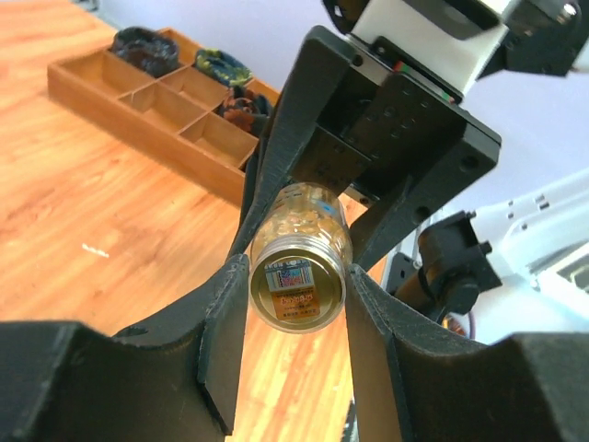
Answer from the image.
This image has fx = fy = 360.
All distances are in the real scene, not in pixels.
**What is the distance between pixel column 45, row 220 and pixel column 567, row 74, measured point to point? Answer in a sentence.**
The vector from pixel column 45, row 220 to pixel column 567, row 74 has a length of 44.2cm.

**From the camera's point of view, which is nearer: pixel column 34, row 139 or pixel column 240, row 407? Answer in a sentence.**
Of pixel column 240, row 407 and pixel column 34, row 139, the one nearer the lens is pixel column 240, row 407.

**Distance between pixel column 20, row 20 and pixel column 240, row 407 please
Answer in a sentence.**
Pixel column 20, row 20 and pixel column 240, row 407 sit about 63.1cm from each other.

**Is pixel column 45, row 220 further away from the camera than pixel column 20, row 20?**
Nope

**Measure pixel column 261, row 356 to pixel column 556, row 279, straight line. Answer in a sentence.**
The Euclidean distance from pixel column 261, row 356 to pixel column 556, row 279 measures 66.9cm.

**What distance separates pixel column 567, row 74 from the camera? Answer in a sentence.**
The distance from the camera to pixel column 567, row 74 is 21.9cm.

**From the camera's point of view, which is nearer: pixel column 556, row 279 or pixel column 261, row 356? Answer in a sentence.**
From the camera's viewpoint, the closer of pixel column 556, row 279 and pixel column 261, row 356 is pixel column 261, row 356.

